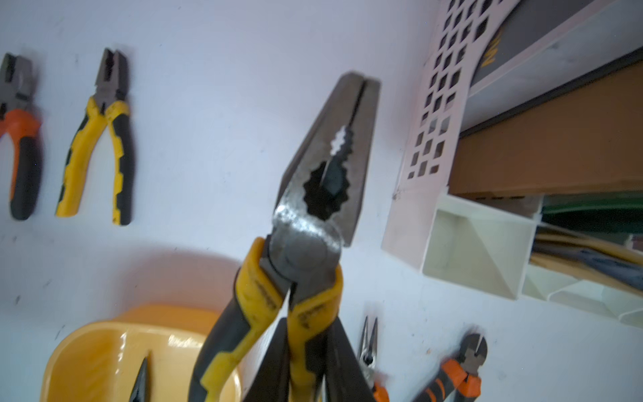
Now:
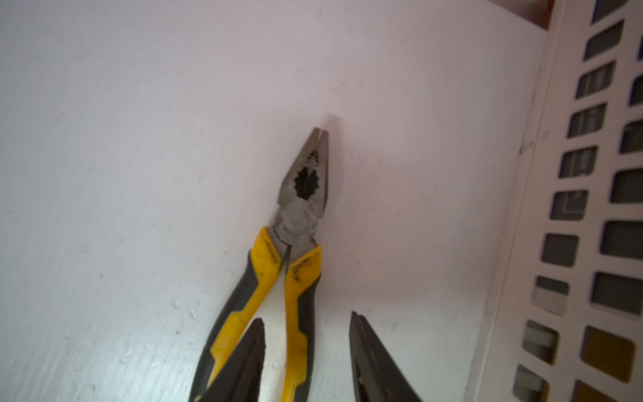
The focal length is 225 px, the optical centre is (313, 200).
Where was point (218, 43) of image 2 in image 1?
[276, 22]
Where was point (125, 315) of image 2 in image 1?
[244, 144]
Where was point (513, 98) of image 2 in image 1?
[423, 39]
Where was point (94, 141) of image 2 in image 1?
[227, 69]
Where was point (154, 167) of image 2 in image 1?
[252, 80]
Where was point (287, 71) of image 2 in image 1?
[309, 33]
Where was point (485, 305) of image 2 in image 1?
[408, 140]
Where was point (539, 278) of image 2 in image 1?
[424, 115]
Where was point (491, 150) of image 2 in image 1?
[411, 66]
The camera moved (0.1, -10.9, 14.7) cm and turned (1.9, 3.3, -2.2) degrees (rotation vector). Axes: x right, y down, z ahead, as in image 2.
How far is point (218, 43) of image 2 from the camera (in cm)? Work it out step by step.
Match in image 1: (276, 22)
Lens distortion: small, but non-square pixels can throw off triangulation
Depth by eye ~ 12.2 cm
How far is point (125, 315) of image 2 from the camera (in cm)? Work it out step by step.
Match in image 1: (244, 144)
Lens distortion: small, but non-square pixels can throw off triangulation
Depth by eye ~ 11.2 cm
